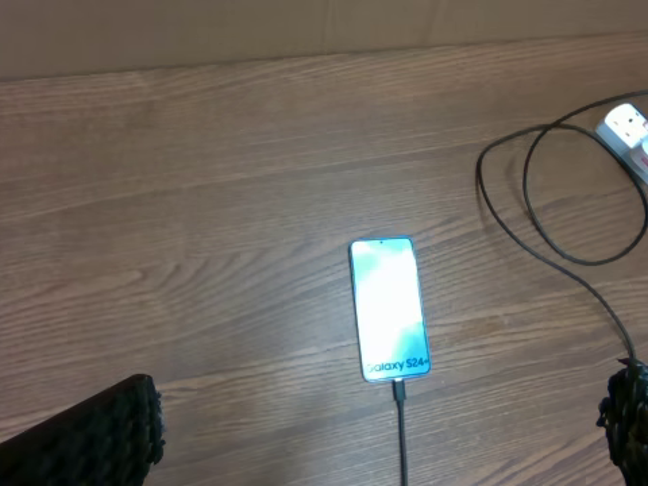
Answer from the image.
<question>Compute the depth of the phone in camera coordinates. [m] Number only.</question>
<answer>0.500</answer>
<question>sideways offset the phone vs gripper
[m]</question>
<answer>right: 0.017</answer>
